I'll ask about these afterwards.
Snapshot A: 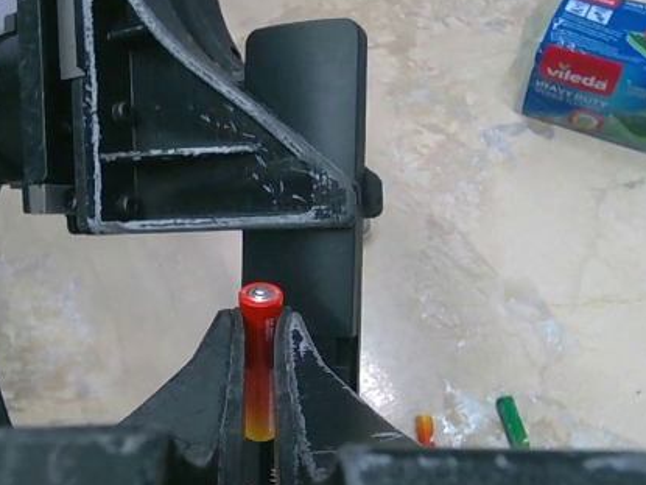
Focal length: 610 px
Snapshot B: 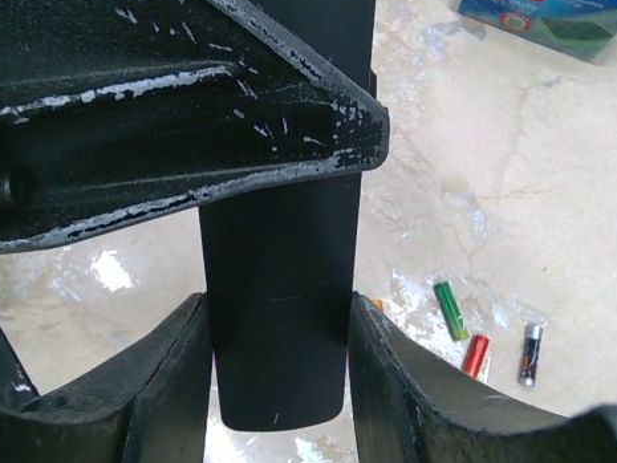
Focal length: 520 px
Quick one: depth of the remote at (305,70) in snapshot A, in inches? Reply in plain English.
Measured from the camera, the remote at (305,70) in snapshot A is 7.2 inches away.
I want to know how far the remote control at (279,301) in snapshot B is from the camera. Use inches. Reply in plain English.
From the lens, the remote control at (279,301) in snapshot B is about 5.3 inches away.
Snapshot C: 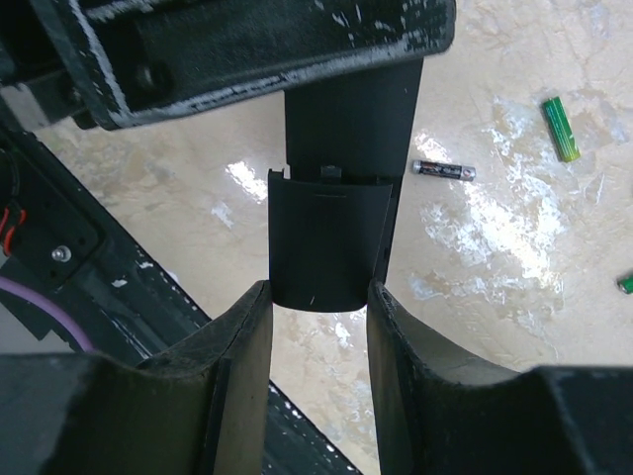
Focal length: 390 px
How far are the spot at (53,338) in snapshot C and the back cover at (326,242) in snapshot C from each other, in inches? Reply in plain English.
The straight-line distance between the spot at (53,338) in snapshot C and the back cover at (326,242) in snapshot C is 12.5 inches.
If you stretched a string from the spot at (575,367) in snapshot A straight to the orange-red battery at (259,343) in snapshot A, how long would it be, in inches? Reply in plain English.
From the spot at (575,367) in snapshot A to the orange-red battery at (259,343) in snapshot A it is 12.5 inches.
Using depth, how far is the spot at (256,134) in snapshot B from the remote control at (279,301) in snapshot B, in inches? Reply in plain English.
The real-world distance between the spot at (256,134) in snapshot B and the remote control at (279,301) in snapshot B is approximately 2.0 inches.
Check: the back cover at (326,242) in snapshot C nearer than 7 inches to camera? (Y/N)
Y
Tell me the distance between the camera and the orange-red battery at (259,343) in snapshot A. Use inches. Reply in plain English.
Along the camera's viewing axis, the orange-red battery at (259,343) in snapshot A is 5.2 inches out.
